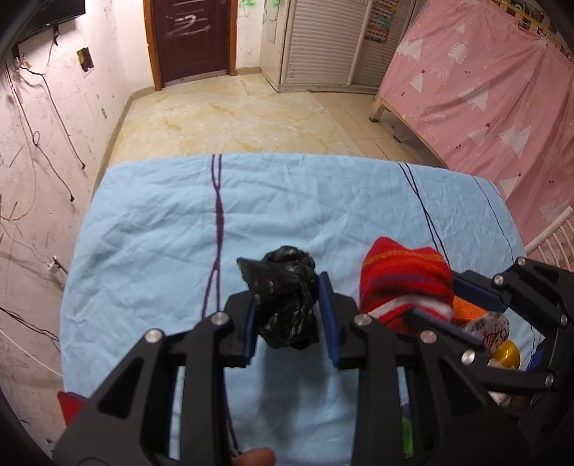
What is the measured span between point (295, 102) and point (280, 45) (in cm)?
55.3

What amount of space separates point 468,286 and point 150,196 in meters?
0.25

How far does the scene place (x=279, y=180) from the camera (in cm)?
19.4

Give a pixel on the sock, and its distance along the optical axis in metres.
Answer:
(402, 280), 0.112 metres

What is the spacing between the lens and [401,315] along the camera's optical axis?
0.11 m

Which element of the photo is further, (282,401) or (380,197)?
(380,197)

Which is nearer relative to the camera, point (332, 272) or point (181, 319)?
point (181, 319)

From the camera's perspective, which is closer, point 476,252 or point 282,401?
point 282,401

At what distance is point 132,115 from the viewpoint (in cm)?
144.4

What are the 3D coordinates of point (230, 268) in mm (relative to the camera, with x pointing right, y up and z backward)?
(-42, -29, -148)

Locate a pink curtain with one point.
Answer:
[484, 90]

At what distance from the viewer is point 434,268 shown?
0.11 meters

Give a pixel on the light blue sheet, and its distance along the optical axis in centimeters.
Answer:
[161, 233], 15.2 centimeters

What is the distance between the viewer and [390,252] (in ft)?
0.45

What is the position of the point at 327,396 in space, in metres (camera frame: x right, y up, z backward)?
(0.024, -0.109, -0.109)

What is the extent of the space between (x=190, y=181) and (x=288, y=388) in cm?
18.0

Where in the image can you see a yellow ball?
[506,353]

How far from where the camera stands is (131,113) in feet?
4.82

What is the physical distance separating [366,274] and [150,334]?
5.17 inches

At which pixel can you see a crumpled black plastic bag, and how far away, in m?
(283, 294), 0.101 m

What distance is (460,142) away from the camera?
1009 mm

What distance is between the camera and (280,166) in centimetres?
20.3
